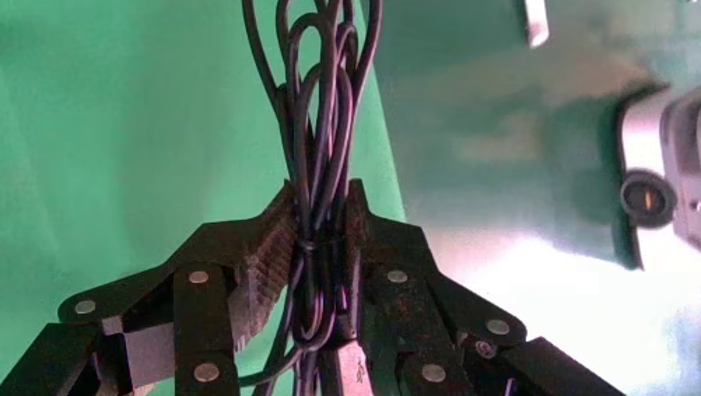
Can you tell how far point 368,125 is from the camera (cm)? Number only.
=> 45.7
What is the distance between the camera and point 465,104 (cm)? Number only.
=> 65.8
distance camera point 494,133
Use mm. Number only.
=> 689
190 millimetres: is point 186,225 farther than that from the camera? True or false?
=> true
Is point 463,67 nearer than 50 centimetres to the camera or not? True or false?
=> false
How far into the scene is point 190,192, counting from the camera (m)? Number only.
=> 0.370
